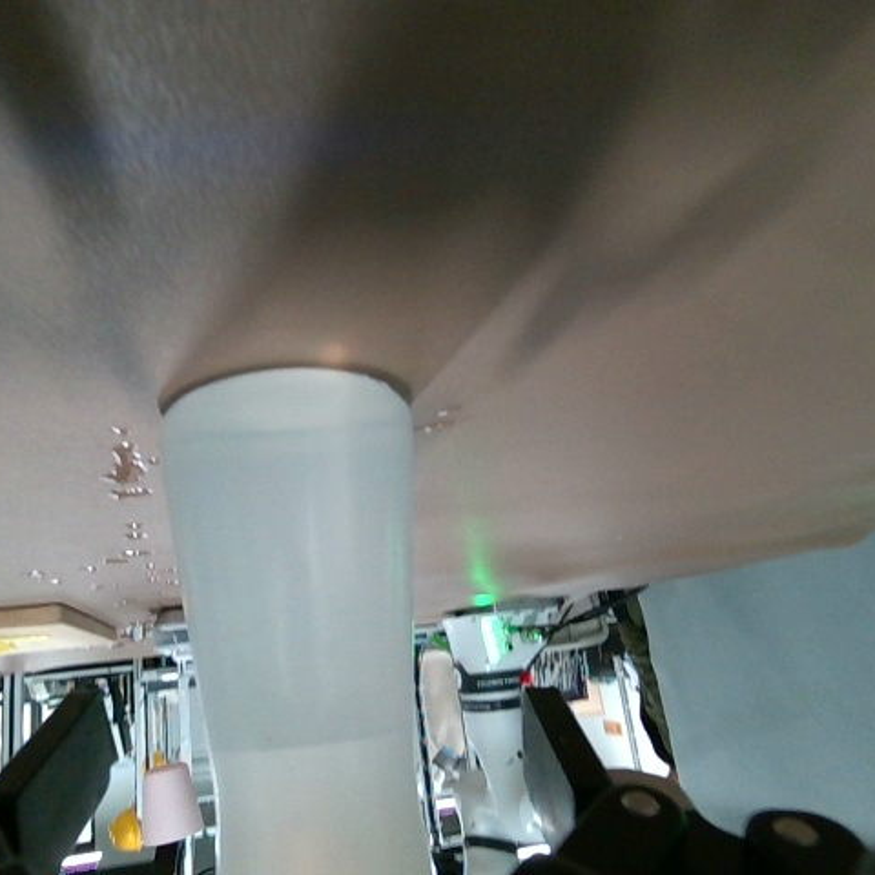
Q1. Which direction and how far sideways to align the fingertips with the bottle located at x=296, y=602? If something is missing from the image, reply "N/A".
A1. Left 6 mm

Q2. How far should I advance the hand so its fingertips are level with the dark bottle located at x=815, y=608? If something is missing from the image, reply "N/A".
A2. N/A

